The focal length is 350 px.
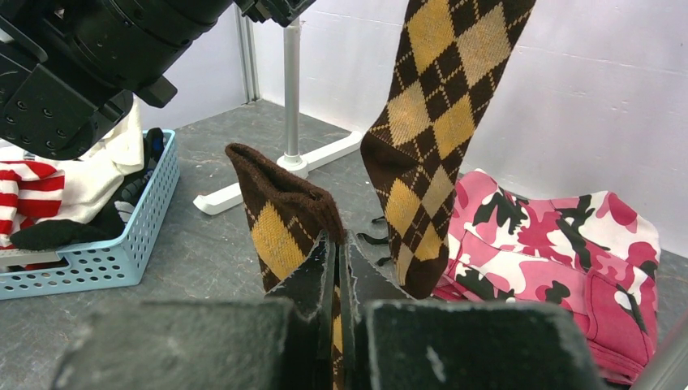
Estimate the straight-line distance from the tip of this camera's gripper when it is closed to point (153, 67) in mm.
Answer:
167

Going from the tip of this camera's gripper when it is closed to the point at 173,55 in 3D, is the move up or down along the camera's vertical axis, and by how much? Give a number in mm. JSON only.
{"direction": "up", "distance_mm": 104}

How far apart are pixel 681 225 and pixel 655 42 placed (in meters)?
0.271

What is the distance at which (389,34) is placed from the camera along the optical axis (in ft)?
2.261

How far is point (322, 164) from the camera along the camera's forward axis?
68.7cm

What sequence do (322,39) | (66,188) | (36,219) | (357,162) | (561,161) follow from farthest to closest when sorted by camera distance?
(322,39)
(357,162)
(561,161)
(66,188)
(36,219)

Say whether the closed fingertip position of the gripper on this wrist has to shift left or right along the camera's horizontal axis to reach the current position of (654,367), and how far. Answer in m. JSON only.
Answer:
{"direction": "right", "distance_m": 0.240}

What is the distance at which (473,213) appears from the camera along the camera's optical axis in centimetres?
51.1

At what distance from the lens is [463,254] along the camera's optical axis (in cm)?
43.4

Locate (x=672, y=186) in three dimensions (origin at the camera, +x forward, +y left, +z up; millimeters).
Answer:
(509, -484, 14)

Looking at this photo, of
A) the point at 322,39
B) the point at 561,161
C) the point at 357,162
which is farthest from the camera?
the point at 322,39

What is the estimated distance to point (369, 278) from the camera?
0.299ft

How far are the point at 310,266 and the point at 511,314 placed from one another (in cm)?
7.2

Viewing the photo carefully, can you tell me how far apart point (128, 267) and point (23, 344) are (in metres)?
0.120

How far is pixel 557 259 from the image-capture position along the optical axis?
1.472ft

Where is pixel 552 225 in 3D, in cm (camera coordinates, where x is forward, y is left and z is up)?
(50.2, -30.4, -4.2)

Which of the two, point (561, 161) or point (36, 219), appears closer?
point (36, 219)

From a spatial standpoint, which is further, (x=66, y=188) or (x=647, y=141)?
(x=647, y=141)

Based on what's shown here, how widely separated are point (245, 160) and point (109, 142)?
428 millimetres

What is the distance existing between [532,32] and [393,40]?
0.251 m

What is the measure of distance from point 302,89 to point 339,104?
127 mm

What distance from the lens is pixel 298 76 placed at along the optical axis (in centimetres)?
54.0

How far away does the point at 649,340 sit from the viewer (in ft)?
1.198

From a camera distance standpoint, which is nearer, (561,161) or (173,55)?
(173,55)

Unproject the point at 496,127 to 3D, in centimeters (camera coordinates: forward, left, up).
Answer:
(63.5, -27.9, 12.4)

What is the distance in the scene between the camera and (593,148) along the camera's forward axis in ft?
1.812

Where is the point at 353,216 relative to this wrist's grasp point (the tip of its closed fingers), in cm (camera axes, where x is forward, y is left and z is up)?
(41.3, -1.9, -1.6)
